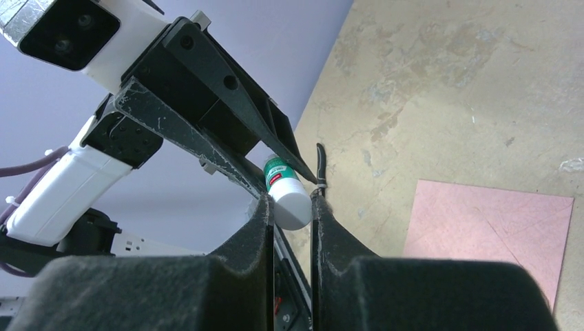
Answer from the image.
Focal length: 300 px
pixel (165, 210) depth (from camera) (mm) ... 794
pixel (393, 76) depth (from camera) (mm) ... 498
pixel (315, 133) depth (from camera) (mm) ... 672
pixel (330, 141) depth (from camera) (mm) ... 613
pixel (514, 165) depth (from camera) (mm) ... 310
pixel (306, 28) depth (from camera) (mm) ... 696
